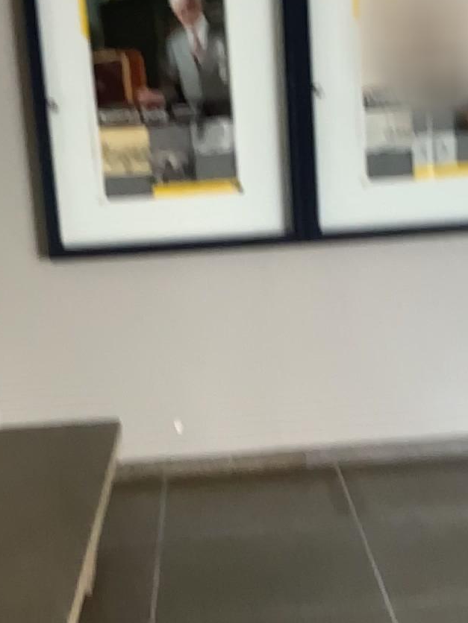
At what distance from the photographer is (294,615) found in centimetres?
338

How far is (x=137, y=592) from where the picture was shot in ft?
11.8

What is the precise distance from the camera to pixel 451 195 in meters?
4.54

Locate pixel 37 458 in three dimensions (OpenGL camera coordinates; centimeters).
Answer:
(-57, -43, -349)

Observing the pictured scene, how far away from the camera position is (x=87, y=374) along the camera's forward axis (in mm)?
4621

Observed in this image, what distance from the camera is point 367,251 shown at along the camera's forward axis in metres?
4.59

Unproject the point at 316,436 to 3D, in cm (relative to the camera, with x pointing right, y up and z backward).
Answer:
(33, -49, -470)

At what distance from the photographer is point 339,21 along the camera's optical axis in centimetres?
443

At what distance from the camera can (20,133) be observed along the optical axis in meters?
4.47

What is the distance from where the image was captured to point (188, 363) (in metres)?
4.63

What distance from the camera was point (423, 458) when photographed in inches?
184

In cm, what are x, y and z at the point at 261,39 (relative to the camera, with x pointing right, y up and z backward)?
(10, 99, -442)
